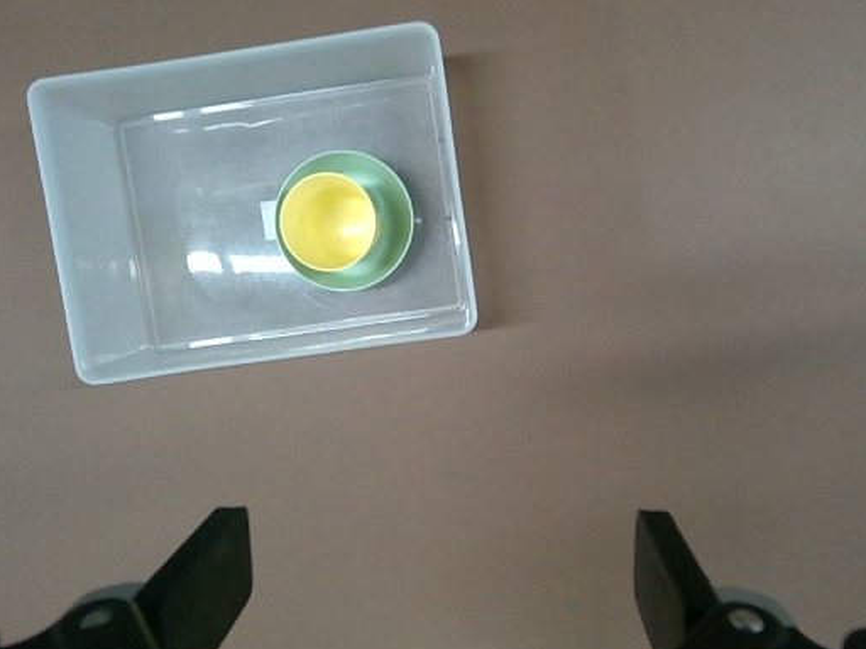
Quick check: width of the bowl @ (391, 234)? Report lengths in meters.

0.113

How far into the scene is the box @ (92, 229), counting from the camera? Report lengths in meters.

0.552

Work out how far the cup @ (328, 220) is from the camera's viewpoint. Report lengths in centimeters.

53.9

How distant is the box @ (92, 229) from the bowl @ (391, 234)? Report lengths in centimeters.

25.5

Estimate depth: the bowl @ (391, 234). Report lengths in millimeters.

554

